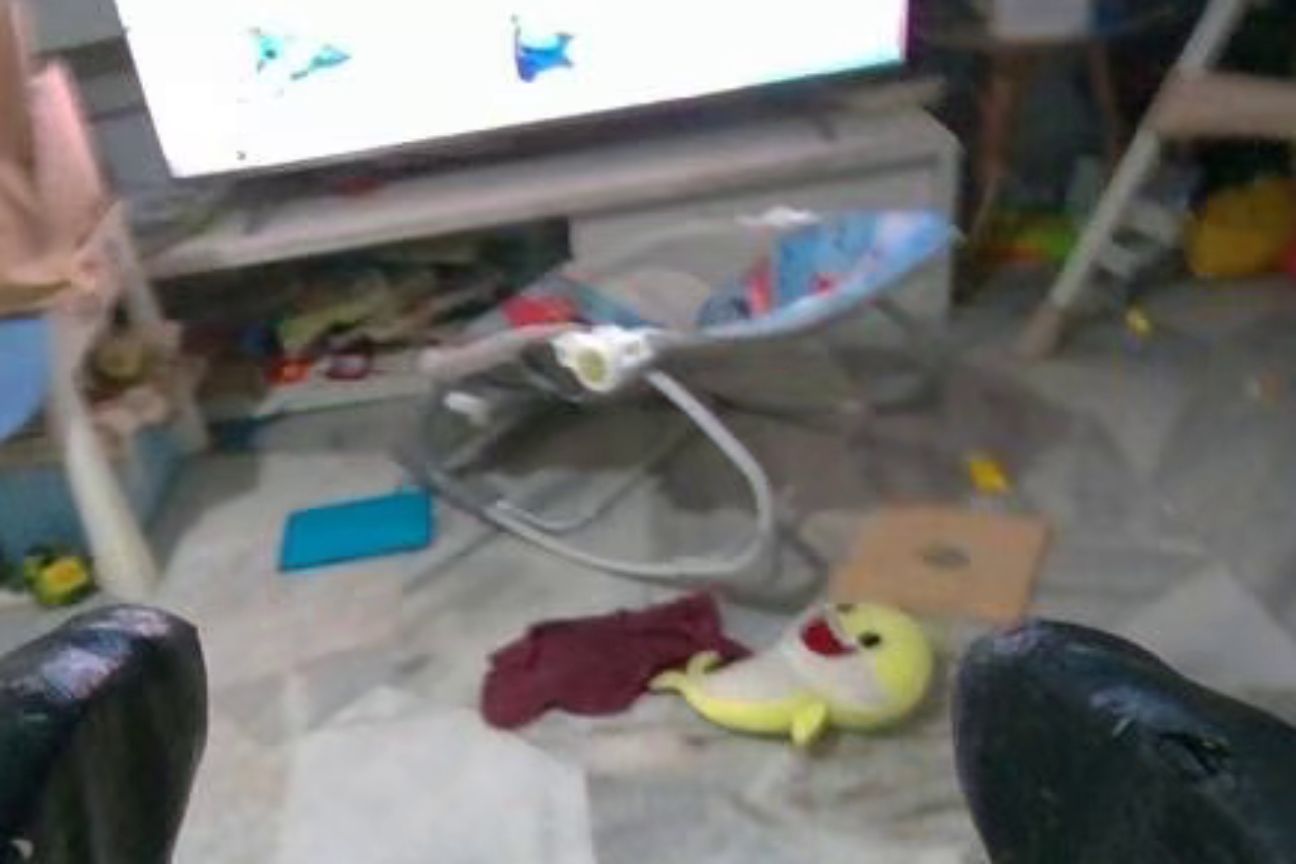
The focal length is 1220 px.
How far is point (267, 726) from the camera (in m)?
1.34
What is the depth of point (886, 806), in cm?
108.2
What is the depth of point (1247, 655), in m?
1.15
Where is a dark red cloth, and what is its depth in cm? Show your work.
Position in the image: (578, 664)
Endpoints: (483, 687), (730, 639)
Size in pixels = sqrt((730 - 483)^2 + (687 - 639)^2) = 252 px
Actual size: about 26.9 cm
Depth = focal length * actual size / size in pixels = 1220 * 26.9 / 252 = 130.2 cm
